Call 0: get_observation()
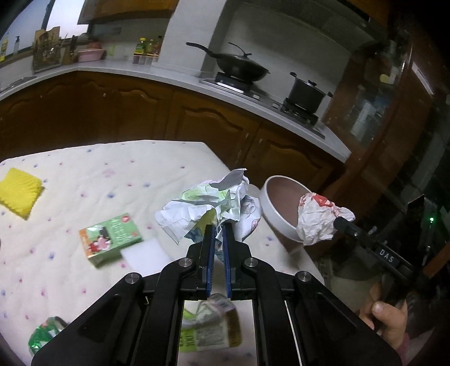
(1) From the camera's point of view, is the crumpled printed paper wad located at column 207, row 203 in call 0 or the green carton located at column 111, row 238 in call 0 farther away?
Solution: green carton
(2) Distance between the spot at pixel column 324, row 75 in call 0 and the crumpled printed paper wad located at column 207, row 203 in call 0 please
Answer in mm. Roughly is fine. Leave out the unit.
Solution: 1372
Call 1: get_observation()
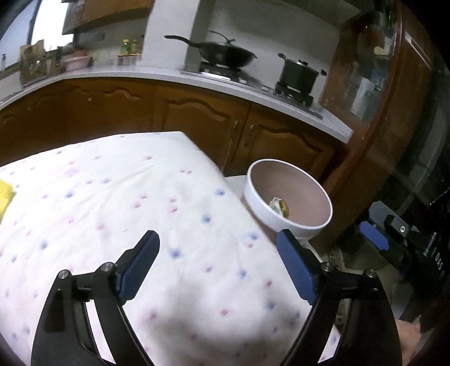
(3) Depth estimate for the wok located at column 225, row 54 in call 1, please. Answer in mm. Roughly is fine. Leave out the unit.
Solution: 717
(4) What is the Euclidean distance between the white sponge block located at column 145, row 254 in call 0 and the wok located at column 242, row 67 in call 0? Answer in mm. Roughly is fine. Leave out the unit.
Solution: 966
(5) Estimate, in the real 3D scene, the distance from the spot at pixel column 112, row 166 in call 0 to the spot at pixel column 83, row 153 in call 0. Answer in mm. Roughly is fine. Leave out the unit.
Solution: 100
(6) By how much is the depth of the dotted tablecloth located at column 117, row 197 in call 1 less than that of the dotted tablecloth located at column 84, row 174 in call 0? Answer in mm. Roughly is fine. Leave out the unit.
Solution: 39
